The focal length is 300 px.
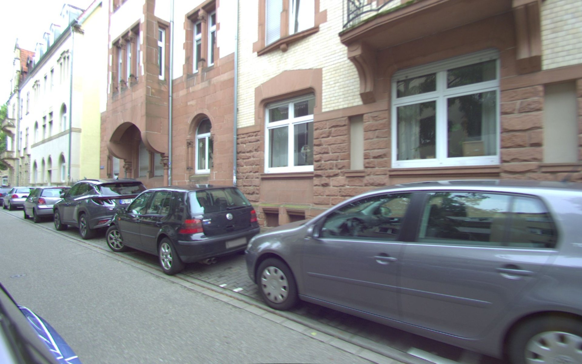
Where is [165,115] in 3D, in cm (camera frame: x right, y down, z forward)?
(-475, -251, 1190)

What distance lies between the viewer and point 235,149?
9.21 metres

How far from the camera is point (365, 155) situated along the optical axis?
6.72 metres

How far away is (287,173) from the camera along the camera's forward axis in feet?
26.3

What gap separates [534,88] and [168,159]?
1120 centimetres

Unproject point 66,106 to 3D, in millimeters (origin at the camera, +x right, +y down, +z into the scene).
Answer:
(-15981, -5247, 21987)

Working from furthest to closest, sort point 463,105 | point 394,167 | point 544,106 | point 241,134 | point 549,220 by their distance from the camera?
point 463,105
point 241,134
point 394,167
point 544,106
point 549,220

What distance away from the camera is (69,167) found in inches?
829

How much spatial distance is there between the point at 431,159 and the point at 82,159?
23.1 metres

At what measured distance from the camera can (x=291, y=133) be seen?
26.9 feet

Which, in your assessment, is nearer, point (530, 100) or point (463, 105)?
point (530, 100)

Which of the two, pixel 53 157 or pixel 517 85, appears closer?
pixel 517 85

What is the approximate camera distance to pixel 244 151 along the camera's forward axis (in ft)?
29.9

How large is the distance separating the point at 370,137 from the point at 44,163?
31095 mm

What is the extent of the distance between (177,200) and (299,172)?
3577mm

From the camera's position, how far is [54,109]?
2442 centimetres

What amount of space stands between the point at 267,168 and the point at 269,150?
53cm

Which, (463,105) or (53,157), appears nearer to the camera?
(463,105)

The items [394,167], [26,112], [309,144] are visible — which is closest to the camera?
[394,167]

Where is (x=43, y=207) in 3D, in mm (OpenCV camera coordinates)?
(-9602, 1018, 11948)

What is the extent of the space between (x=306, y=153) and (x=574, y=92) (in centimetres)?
549

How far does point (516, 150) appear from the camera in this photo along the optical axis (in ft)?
15.7

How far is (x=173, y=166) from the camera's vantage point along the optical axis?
11842mm
